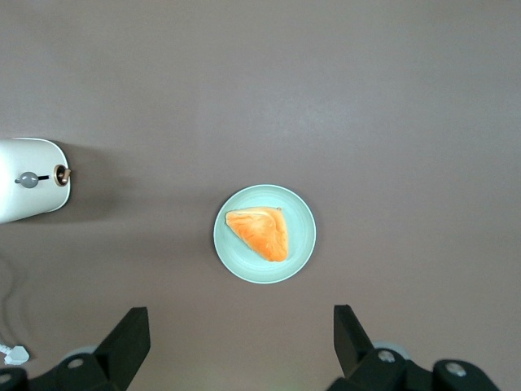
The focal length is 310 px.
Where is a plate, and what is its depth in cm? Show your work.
Pixel: (238, 257)
Opposite edges: (214, 233), (315, 233)
Span in the image = 315 - 214 = 101 px
Real span ~ 19.8 cm
Distance from the camera = focal length * real span / span in the image = 310 * 19.8 / 101 = 60.8 cm
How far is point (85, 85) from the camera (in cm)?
57.3
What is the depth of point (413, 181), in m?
0.632
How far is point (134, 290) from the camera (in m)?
0.632
